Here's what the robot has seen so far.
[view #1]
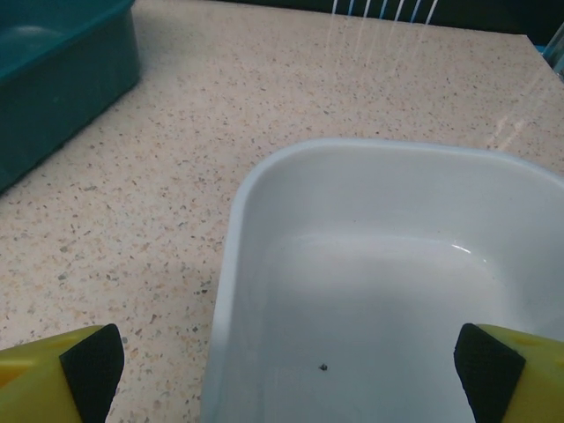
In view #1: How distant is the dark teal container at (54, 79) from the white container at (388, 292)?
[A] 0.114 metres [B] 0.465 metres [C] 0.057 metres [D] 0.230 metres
D
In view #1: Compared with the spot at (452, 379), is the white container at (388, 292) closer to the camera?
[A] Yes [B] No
B
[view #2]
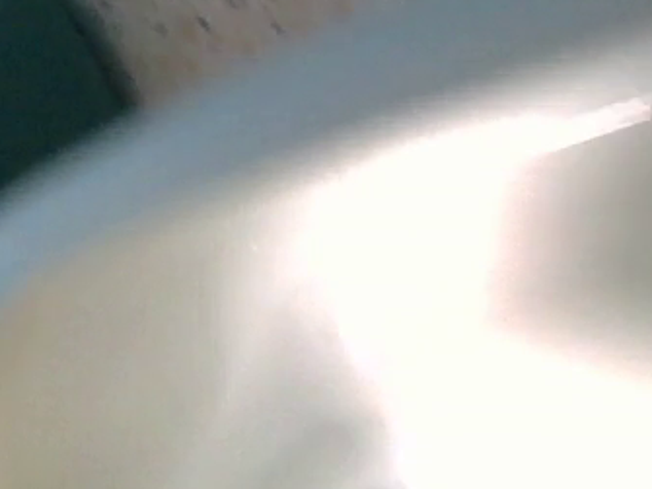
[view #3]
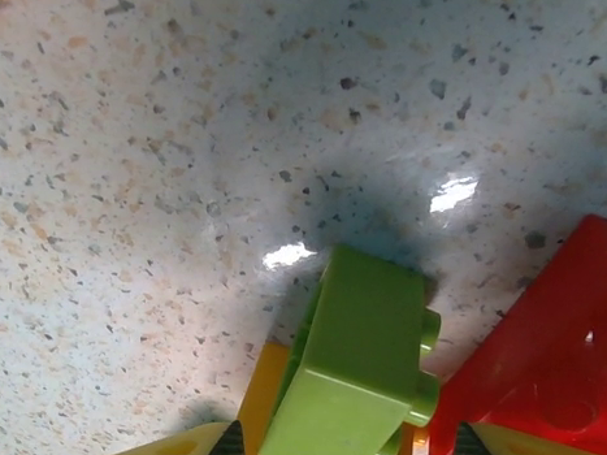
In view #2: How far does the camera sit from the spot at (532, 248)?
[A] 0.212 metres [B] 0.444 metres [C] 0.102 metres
C
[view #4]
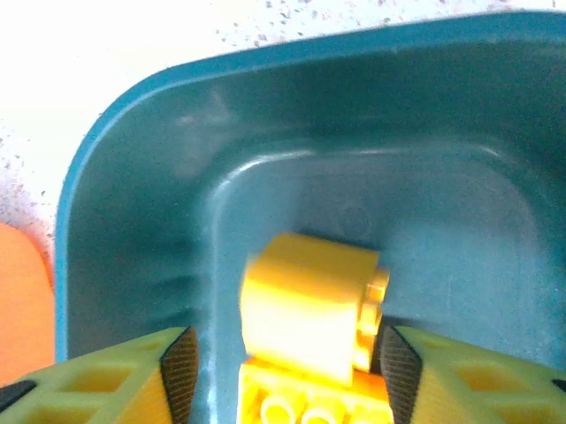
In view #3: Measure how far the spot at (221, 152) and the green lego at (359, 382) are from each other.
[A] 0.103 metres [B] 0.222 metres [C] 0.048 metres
C
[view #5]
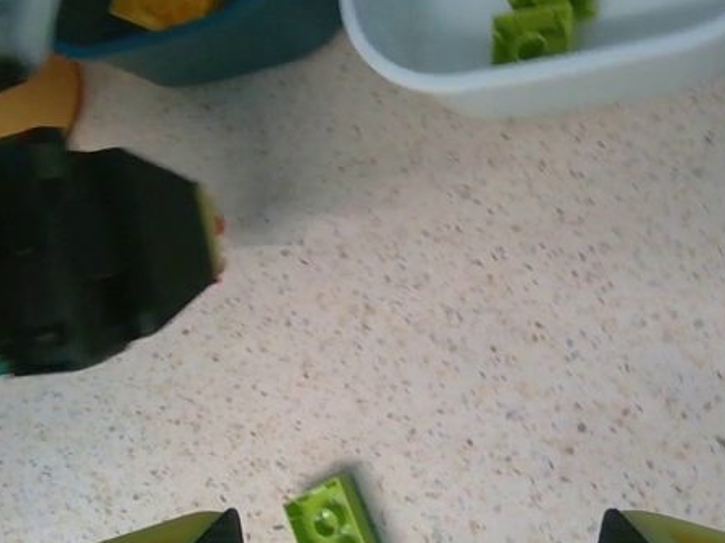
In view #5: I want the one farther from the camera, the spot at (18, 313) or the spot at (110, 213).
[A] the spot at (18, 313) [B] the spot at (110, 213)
B
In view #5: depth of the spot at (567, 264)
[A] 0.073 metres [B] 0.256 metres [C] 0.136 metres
B
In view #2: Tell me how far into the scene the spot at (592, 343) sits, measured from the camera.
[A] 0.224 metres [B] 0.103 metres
B
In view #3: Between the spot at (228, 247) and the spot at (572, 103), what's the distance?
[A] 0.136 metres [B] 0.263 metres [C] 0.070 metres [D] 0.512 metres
C
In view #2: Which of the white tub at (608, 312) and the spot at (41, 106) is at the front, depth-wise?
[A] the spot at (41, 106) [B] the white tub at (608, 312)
B
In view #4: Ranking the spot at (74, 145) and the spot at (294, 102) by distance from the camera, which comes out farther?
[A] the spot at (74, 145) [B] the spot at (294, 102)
A
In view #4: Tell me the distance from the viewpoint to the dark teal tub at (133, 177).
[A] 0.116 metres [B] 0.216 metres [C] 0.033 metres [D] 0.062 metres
A
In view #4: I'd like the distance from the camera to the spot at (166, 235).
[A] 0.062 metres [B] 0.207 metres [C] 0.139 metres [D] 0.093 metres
C
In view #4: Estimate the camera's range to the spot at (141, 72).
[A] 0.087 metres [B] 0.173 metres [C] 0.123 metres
B
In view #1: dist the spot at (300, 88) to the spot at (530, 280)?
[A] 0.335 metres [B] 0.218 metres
B
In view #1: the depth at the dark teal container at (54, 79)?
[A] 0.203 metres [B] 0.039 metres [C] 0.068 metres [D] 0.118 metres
A
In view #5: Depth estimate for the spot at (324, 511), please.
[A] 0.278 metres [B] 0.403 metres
A
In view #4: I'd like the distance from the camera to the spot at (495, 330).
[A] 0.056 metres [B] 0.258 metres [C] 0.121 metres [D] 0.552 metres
C
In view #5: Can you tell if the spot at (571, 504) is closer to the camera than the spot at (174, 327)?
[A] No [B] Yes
B
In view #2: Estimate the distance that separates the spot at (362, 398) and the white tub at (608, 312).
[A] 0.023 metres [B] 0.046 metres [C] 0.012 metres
B
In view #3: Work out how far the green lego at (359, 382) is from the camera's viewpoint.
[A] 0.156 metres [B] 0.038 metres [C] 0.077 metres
C
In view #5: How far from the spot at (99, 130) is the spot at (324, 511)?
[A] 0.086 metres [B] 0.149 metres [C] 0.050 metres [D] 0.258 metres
D
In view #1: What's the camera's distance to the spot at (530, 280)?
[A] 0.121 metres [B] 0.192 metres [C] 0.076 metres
B
